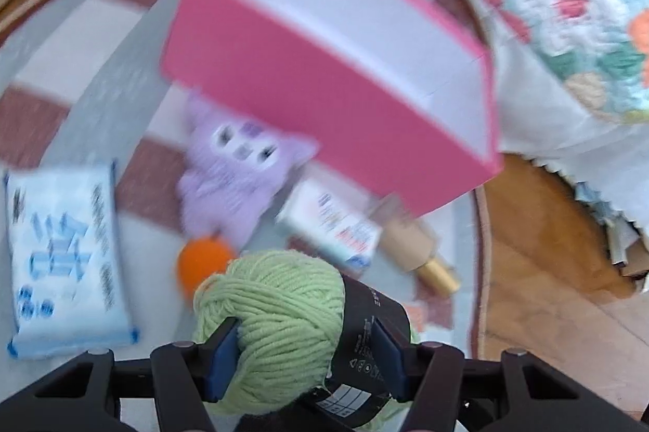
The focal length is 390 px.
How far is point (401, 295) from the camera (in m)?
0.341
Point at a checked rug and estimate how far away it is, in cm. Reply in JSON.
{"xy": [57, 53], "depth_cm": 25.3}
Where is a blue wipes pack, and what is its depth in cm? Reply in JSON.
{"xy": [65, 255], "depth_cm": 20.1}
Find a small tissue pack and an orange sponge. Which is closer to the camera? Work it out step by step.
Small tissue pack: pixel (333, 229), depth ≈ 30.1 cm
Orange sponge: pixel (200, 266), depth ≈ 22.7 cm
Depths: 22.7 < 30.1
Closer to the camera: orange sponge
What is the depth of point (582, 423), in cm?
5.5
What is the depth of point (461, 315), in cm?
37.2
